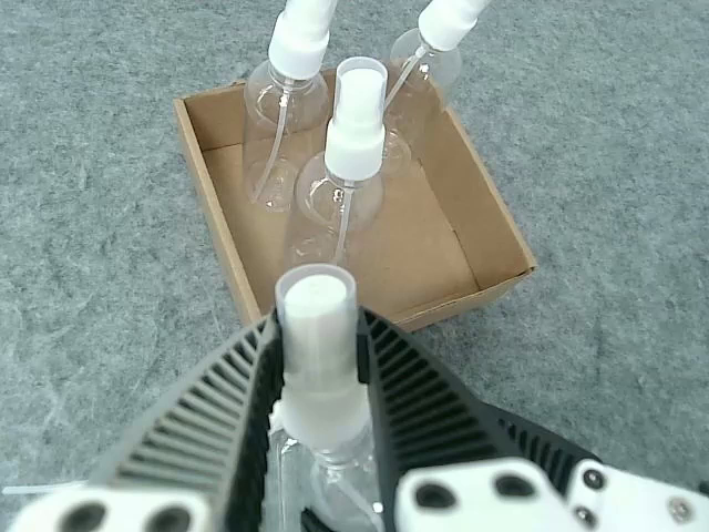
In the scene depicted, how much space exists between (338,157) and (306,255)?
0.08 meters

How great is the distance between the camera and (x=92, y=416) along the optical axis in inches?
9.07

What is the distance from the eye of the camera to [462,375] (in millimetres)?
271

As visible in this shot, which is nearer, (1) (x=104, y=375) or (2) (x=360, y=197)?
(2) (x=360, y=197)

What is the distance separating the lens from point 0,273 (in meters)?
0.25

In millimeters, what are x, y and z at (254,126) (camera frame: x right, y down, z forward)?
(-47, -67, 237)

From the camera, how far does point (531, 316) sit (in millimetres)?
292

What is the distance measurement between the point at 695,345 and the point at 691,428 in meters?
0.05

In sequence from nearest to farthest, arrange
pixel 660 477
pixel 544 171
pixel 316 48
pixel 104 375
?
pixel 316 48
pixel 104 375
pixel 660 477
pixel 544 171

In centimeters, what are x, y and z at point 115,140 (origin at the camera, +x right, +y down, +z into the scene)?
(-13.8, -7.4, 29.1)

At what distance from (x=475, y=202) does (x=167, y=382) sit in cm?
18.8

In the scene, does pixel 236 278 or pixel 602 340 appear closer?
pixel 236 278

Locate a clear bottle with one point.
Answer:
(324, 472)

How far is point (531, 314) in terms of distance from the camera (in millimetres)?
293

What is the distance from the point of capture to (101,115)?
296 mm

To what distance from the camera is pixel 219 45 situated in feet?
1.10

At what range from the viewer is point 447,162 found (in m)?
0.30

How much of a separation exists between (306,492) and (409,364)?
6.25 inches
